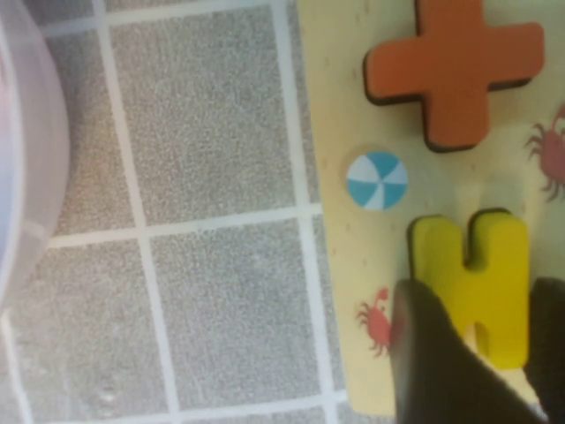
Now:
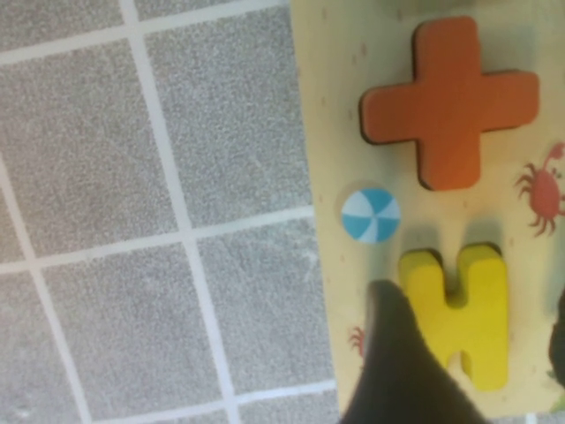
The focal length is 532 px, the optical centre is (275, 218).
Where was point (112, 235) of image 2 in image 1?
[226, 207]
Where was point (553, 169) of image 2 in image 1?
moved
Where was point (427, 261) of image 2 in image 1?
moved
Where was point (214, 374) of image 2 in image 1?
[315, 365]
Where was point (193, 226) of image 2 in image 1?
[311, 201]
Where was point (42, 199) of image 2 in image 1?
[161, 164]
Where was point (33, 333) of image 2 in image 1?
[130, 307]
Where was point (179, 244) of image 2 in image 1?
[294, 220]
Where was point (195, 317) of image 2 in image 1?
[302, 301]
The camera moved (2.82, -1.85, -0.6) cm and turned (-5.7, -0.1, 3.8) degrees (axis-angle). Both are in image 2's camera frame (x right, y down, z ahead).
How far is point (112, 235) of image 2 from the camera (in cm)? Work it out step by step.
In image 1: (226, 207)
Lens distortion: small
Without the rotation = (226, 207) rotated by (5.7, 0.1, -3.8) degrees = (224, 157)
Disparity in x = 224 - 112 = 112 px
Pixels from centre = 224 - 275 = -51 px
Depth = (focal length * move right - pixels from centre * move ahead) / disparity = (532 * 2.82 - (-51) * (-0.6)) / 112 = (1500.24 - 30.6) / 112 = 1469.64 / 112 = 13.1 cm
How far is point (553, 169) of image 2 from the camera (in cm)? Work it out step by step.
In image 1: it moved, so can't triangulate
Estimated depth: about 10.5 cm
